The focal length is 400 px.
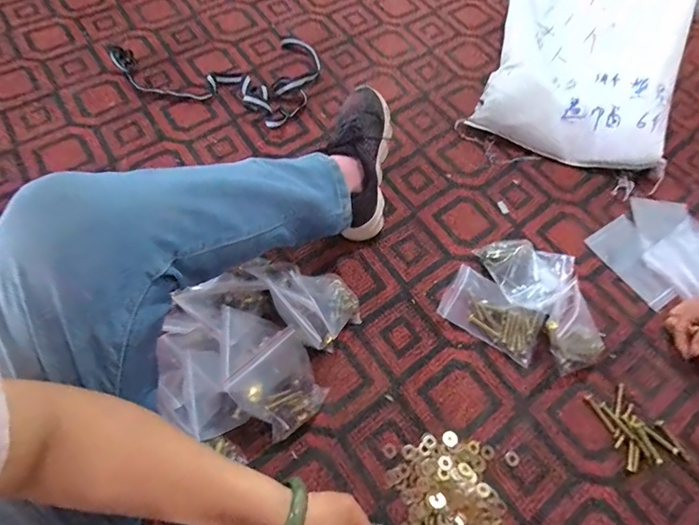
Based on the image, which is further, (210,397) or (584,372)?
(584,372)

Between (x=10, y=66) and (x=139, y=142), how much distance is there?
16.48 inches

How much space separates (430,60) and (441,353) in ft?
2.106

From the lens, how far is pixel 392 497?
1.640 feet

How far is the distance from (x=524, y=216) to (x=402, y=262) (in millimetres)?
235

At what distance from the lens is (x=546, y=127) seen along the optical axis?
0.739 metres

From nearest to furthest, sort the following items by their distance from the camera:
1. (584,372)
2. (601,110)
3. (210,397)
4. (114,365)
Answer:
(114,365) < (210,397) < (584,372) < (601,110)

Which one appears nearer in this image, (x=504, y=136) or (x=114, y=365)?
(x=114, y=365)

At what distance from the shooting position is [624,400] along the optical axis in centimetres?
55.9

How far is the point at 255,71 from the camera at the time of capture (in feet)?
2.524

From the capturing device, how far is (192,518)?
333mm

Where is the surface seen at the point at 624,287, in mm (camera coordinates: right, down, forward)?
(442, 41, 646)

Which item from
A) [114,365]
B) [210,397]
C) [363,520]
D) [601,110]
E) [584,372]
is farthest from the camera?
[601,110]

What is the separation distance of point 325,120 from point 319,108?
31 mm

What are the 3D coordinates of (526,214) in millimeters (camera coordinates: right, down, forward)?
(308, -83, 699)

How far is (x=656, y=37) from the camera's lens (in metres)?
0.738

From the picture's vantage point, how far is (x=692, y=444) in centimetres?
54.0

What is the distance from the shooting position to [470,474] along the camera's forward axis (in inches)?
19.96

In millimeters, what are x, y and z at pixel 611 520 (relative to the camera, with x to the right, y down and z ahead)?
(327, 321, 500)

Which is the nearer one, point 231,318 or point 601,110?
point 231,318

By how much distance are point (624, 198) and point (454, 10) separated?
578 mm

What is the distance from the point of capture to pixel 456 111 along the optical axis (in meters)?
0.802

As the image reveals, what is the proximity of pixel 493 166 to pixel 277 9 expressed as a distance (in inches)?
24.83
